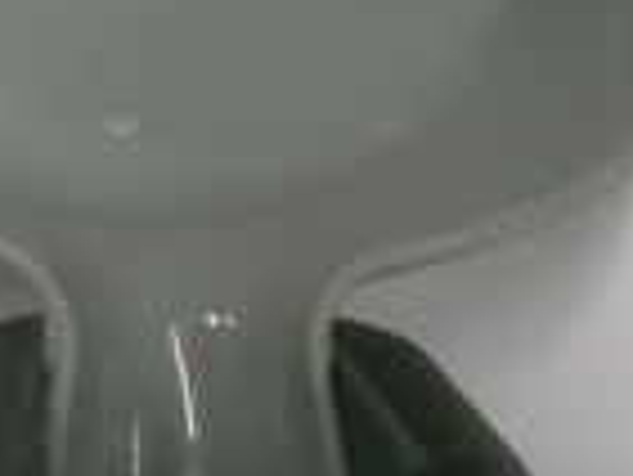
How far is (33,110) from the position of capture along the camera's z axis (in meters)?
0.13

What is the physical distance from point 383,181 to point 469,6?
0.05m

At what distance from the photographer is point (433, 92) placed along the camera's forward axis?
0.514 feet

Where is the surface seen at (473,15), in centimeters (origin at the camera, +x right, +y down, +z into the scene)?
(2.3, -3.5, 16.9)

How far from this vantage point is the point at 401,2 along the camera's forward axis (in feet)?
0.54

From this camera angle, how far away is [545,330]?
0.494 feet

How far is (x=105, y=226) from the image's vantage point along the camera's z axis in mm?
113

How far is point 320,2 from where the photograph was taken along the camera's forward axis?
0.524ft

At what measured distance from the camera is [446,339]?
144mm

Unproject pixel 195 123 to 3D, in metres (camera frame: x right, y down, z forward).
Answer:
(-0.017, -0.015, 0.134)

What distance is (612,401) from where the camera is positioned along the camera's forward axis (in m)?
0.15

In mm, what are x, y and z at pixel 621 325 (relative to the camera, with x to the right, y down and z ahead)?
(43, 13, 156)

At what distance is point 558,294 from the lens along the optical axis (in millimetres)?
154
